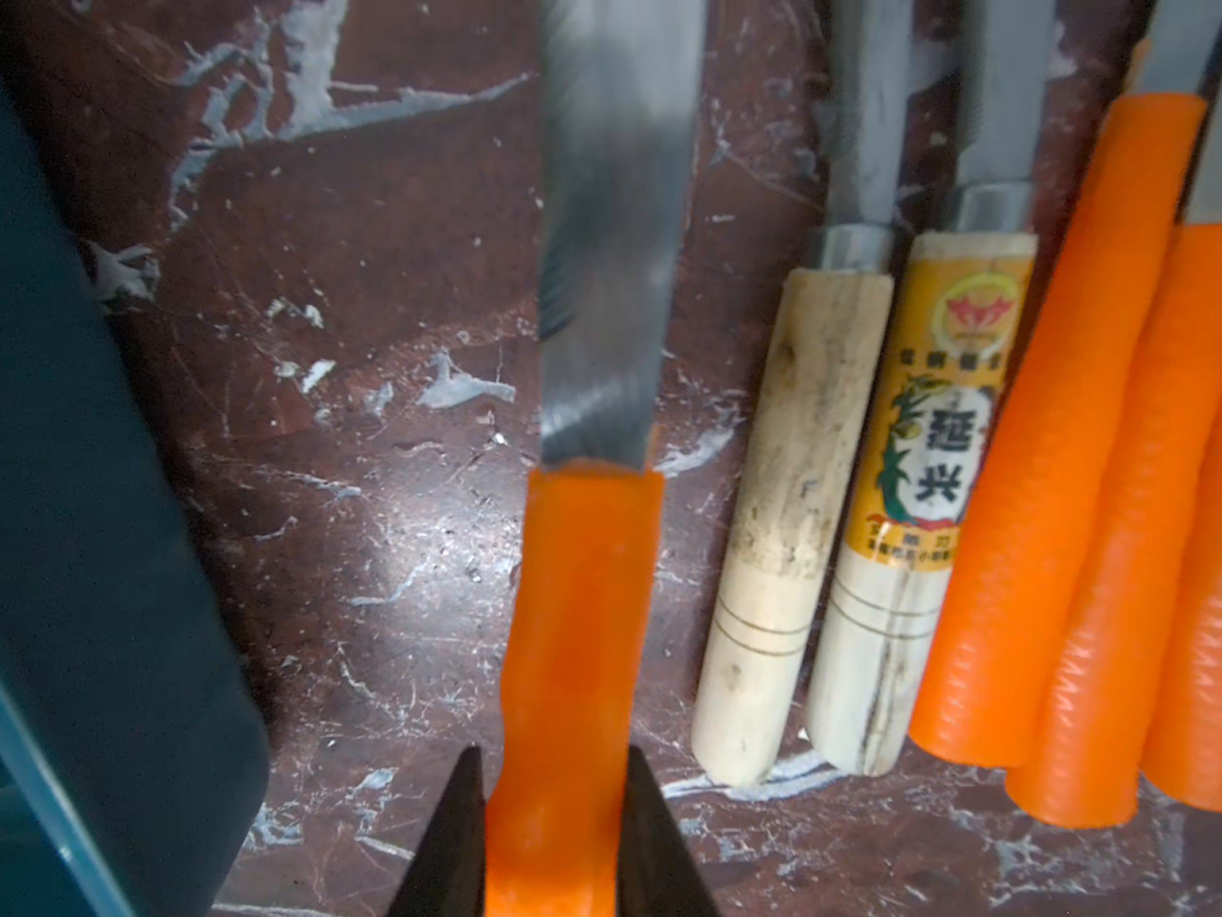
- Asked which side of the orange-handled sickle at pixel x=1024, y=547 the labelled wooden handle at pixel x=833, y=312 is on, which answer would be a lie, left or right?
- Right
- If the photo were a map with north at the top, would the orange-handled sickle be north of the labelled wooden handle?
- No
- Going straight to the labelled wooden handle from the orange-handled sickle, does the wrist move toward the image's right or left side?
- Left
